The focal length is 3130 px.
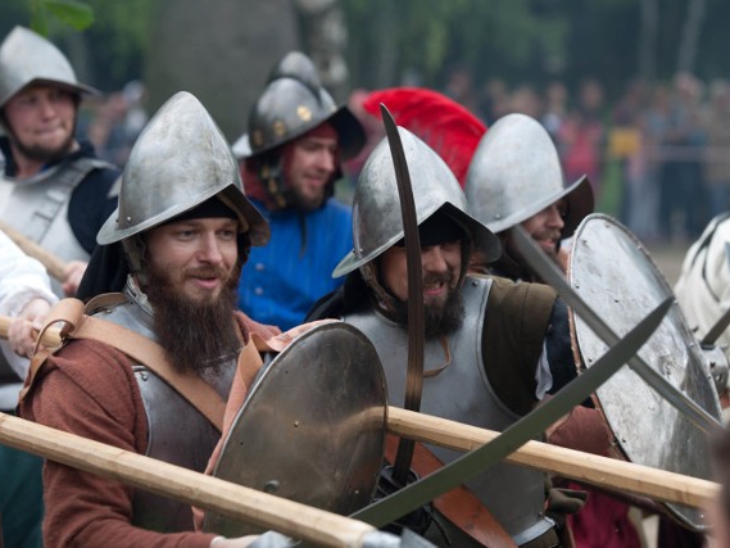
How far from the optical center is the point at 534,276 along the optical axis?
9553 mm

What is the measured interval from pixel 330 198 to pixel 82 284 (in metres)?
4.38

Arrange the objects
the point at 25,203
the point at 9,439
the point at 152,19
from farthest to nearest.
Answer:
the point at 152,19
the point at 25,203
the point at 9,439

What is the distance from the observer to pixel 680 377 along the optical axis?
8.18 meters

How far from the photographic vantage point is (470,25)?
2075 inches

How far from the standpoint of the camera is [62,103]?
11738 millimetres

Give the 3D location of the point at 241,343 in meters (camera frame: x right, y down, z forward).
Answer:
(-0.29, 0.16, 7.27)

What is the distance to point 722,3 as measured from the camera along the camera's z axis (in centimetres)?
5498

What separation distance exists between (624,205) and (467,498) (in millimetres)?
24657

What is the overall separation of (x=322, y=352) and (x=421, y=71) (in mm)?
44020

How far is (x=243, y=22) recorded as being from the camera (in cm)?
1830

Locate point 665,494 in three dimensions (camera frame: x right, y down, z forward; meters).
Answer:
(0.58, 0.43, 6.06)

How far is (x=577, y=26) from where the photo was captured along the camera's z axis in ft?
190

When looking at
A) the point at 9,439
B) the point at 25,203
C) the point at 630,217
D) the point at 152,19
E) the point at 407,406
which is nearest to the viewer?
the point at 9,439

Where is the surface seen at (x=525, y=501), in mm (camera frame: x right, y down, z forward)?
(408, 577, 7960)

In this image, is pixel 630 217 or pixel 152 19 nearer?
pixel 152 19

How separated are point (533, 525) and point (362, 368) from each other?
137 cm

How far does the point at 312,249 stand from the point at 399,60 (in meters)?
36.9

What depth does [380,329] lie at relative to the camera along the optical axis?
7941 mm

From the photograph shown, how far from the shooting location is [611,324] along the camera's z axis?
7.79 meters

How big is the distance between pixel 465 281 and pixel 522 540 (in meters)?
0.69

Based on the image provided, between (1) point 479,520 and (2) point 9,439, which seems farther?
(1) point 479,520
